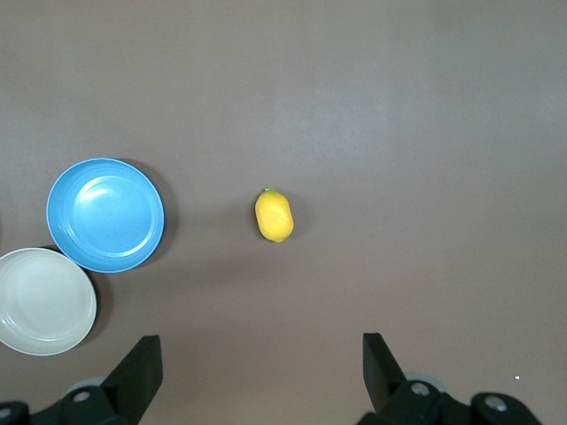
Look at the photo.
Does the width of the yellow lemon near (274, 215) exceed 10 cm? nope
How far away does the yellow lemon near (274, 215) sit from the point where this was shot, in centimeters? 55.4 cm
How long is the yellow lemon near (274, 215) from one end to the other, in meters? 0.094 m
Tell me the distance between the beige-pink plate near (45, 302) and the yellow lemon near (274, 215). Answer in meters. 0.450 m
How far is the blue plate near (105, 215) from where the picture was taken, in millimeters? 602 mm
